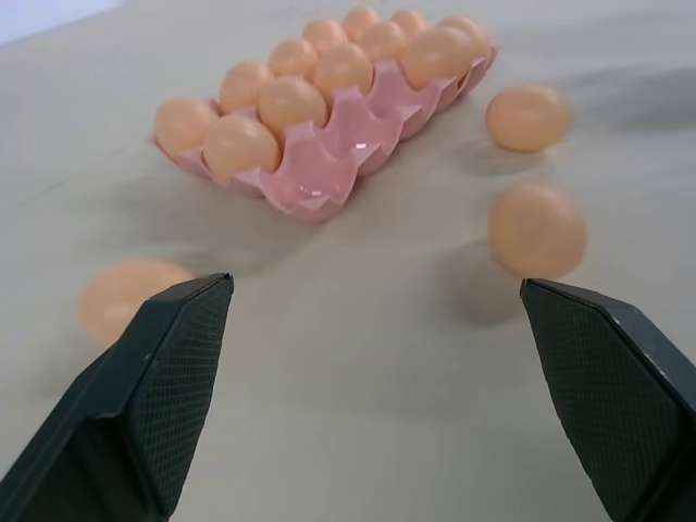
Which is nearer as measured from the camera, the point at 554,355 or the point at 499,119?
the point at 554,355

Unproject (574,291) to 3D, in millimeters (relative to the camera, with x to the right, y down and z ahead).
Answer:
(46, 6, 86)

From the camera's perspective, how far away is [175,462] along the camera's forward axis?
6.9cm

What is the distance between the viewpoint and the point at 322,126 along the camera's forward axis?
244 millimetres

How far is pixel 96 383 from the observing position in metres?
0.060

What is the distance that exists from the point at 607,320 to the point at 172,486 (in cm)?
7.7

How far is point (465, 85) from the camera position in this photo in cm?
29.4

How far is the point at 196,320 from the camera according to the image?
0.256 feet

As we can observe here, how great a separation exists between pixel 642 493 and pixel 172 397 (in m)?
0.073

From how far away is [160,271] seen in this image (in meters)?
0.177

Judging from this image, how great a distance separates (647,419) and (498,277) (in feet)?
0.438

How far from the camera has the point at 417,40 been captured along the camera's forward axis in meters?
0.281

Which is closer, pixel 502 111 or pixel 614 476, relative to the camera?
pixel 614 476

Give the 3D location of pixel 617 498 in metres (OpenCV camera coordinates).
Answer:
(0.042, 0.037, 0.067)

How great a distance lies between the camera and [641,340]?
0.066m

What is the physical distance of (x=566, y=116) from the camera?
0.237 meters

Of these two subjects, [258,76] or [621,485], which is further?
[258,76]

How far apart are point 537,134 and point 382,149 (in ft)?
0.291

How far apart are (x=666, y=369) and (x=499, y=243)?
4.72 inches

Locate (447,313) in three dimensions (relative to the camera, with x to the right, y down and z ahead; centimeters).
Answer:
(4.2, 2.1, 18.0)
